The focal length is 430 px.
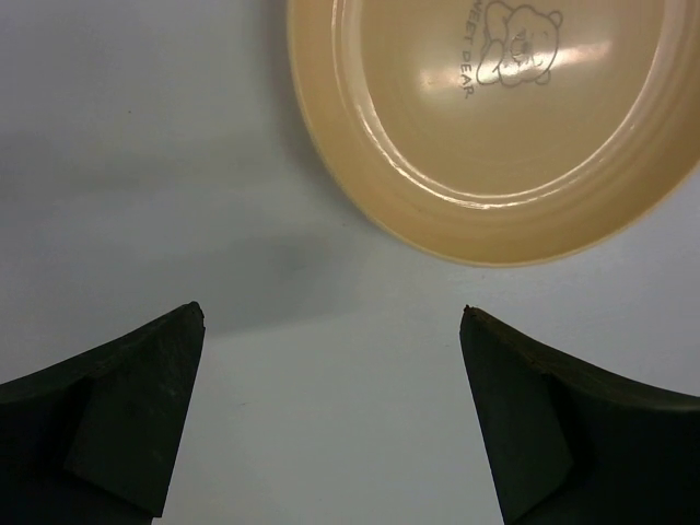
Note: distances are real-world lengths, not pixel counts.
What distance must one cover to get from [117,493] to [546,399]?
0.093m

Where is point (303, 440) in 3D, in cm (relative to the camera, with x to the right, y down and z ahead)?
(-3.2, 11.2, 27.0)

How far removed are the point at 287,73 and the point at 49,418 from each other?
15.9 cm

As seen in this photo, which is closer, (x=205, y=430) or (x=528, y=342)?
(x=528, y=342)

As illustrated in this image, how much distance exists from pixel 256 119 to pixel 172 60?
0.042m

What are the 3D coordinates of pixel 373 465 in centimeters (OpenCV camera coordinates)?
(1.3, 13.6, 28.7)

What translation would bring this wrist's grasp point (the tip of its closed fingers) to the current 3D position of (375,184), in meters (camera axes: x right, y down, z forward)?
(0.017, -0.056, 0.055)

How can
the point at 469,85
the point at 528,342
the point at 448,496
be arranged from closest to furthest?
the point at 528,342, the point at 469,85, the point at 448,496

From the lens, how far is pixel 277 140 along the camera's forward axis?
19.8cm

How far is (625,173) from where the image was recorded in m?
0.213

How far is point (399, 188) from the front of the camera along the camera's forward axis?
20.7 centimetres

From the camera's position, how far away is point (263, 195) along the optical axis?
0.208m

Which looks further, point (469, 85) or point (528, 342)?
point (469, 85)

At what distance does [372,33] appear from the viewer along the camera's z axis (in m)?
0.180

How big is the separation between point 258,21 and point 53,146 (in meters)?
0.107

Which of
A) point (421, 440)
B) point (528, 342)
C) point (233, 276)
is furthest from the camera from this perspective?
point (421, 440)

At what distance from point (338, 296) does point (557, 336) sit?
0.138 metres

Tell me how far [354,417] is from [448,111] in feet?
0.609

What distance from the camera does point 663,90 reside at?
0.652 ft

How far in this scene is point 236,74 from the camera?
0.609 feet

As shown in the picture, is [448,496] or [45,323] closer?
[45,323]

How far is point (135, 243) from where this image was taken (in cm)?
21.1

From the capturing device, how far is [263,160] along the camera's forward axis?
0.661 feet

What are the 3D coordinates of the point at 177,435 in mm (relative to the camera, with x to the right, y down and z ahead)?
(-51, 50, 124)

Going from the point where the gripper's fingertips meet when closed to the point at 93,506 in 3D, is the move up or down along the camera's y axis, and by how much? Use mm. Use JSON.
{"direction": "down", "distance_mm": 29}

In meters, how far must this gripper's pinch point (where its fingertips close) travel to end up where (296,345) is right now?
0.101

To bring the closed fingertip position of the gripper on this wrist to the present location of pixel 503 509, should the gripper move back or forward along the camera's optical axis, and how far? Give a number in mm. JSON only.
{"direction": "back", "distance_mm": 39}
